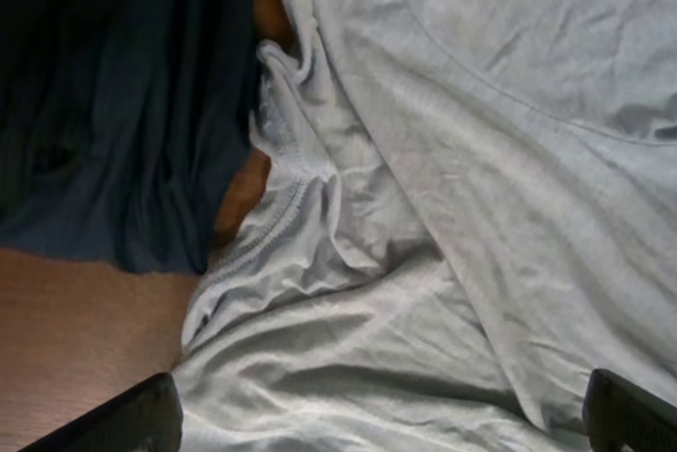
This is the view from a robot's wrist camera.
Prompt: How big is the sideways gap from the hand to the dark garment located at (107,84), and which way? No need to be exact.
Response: left by 11 centimeters

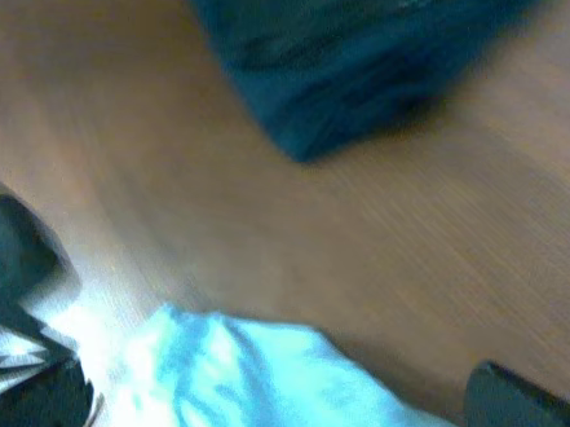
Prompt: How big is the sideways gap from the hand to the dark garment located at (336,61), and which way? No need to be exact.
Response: right by 4 centimeters

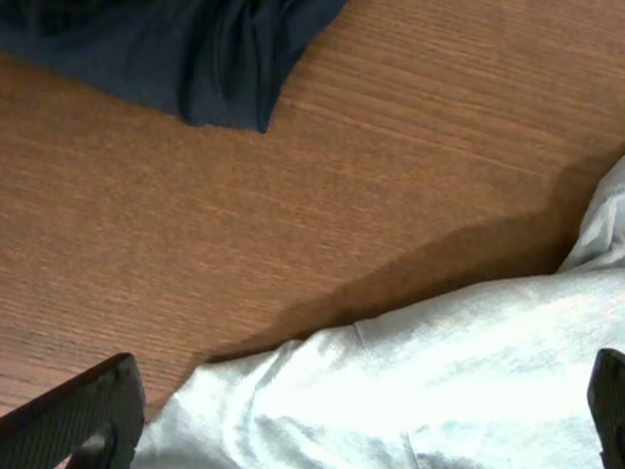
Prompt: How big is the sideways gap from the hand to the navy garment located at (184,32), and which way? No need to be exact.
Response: left by 8 centimeters

